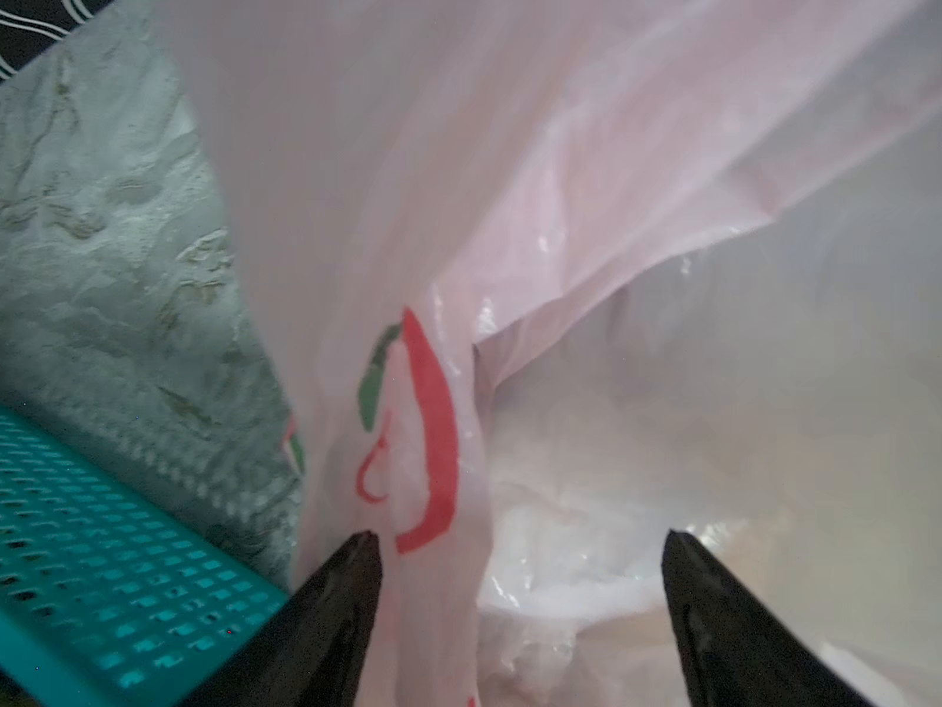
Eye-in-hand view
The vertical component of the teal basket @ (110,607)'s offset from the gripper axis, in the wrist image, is 6.3 centimetres down.
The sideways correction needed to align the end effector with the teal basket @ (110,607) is 15.4 centimetres to the left.
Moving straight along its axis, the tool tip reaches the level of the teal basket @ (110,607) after 2.6 centimetres.
